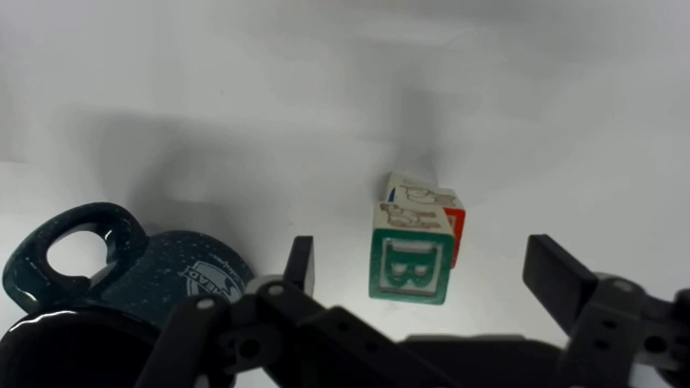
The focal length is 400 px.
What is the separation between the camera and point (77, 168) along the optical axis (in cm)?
24.6

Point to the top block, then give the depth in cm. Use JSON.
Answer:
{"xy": [411, 265], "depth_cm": 14.8}

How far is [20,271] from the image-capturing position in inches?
7.08

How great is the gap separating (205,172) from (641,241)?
0.26 metres

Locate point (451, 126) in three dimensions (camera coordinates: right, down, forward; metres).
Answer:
(0.057, -0.039, 0.217)

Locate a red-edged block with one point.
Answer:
(457, 229)

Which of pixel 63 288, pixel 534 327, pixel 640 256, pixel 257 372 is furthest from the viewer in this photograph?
pixel 257 372

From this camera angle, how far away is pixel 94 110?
9.12 inches

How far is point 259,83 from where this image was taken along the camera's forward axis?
8.59 inches

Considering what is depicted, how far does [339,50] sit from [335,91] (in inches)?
0.83

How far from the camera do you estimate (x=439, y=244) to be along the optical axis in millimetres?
144

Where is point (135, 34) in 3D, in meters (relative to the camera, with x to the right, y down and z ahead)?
(-0.115, -0.088, 0.215)

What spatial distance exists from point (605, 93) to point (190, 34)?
22.0 centimetres

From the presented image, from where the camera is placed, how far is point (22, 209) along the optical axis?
259mm

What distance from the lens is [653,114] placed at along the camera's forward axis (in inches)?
8.10

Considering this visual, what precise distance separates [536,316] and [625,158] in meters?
0.11

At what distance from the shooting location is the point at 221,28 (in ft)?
0.69

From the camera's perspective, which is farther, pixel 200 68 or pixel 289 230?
pixel 289 230

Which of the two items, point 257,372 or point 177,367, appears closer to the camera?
point 177,367
